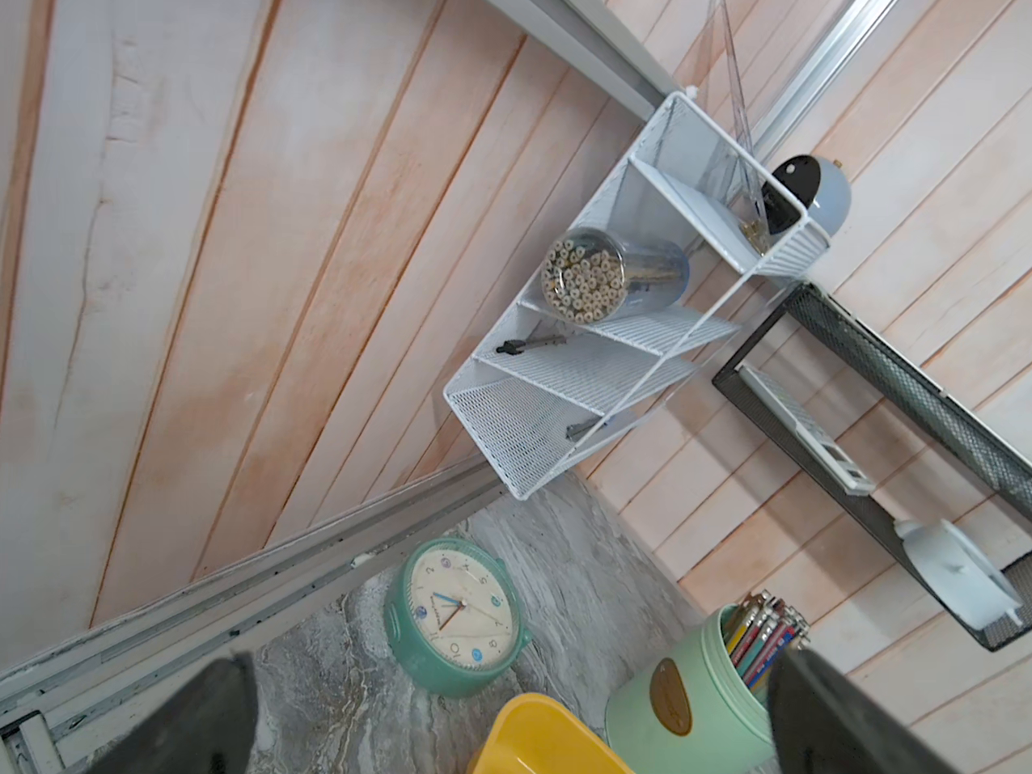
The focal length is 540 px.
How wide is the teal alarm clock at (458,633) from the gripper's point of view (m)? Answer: 0.125 m
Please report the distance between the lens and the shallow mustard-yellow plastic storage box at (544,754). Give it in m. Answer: 0.434 m
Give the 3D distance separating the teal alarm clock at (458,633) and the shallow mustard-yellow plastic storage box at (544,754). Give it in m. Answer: 0.110 m
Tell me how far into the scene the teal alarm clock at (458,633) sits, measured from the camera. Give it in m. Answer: 0.457 m
